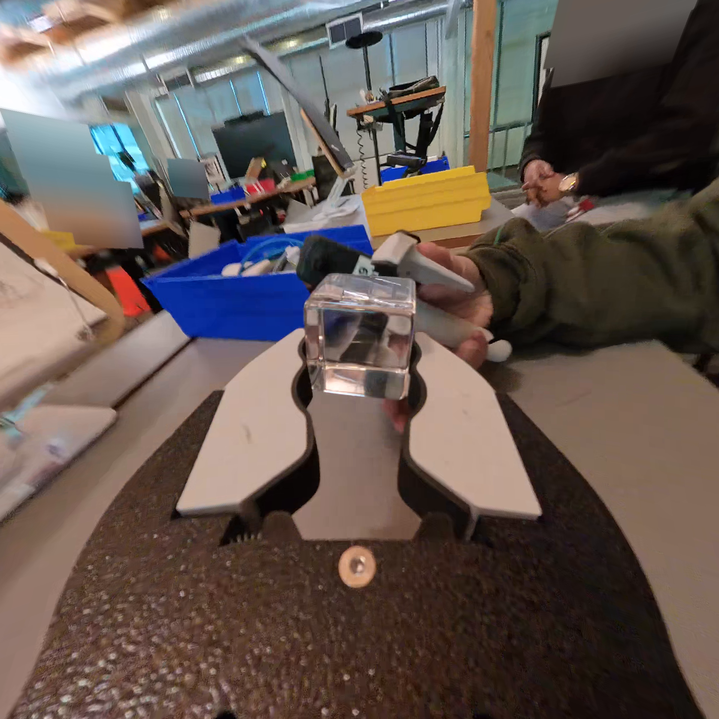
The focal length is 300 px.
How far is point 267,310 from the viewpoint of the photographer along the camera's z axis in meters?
0.391

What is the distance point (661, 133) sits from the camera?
0.781 metres

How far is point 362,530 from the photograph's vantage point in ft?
0.636

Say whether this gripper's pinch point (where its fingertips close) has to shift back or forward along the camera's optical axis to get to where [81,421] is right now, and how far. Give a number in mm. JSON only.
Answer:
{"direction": "forward", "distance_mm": 210}

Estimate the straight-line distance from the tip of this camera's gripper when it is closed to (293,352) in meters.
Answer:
0.042

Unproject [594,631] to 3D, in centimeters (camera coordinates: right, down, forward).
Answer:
(3.3, 3.9, 4.3)

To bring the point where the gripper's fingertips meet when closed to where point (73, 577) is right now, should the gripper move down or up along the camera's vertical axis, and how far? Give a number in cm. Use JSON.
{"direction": "down", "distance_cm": 4.7}

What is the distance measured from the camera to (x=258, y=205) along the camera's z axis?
3.270 m

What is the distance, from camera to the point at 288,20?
4505 millimetres

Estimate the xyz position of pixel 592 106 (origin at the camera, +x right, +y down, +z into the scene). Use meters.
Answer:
(0.691, -0.750, 0.896)

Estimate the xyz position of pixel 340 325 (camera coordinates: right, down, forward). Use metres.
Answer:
(-0.006, -0.012, 0.105)

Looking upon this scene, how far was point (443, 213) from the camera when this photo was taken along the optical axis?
72.4 cm

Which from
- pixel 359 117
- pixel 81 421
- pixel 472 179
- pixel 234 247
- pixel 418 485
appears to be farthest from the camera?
pixel 359 117

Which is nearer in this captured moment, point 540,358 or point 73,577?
point 73,577

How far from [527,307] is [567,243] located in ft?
0.238

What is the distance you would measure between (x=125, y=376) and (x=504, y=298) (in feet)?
1.632

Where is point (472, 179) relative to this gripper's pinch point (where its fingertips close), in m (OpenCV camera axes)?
(0.251, -0.389, 0.529)

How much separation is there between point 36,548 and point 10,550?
2.3 cm

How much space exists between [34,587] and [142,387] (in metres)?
0.238

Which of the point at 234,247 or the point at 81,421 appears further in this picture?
the point at 234,247

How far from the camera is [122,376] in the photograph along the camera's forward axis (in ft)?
1.421

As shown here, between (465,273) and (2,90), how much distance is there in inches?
312.85

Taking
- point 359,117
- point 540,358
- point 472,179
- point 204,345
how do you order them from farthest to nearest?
point 359,117 → point 472,179 → point 204,345 → point 540,358

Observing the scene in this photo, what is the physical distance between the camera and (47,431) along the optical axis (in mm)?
346

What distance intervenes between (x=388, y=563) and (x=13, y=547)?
0.347 metres

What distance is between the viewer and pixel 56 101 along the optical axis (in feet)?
16.122

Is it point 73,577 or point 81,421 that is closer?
point 73,577
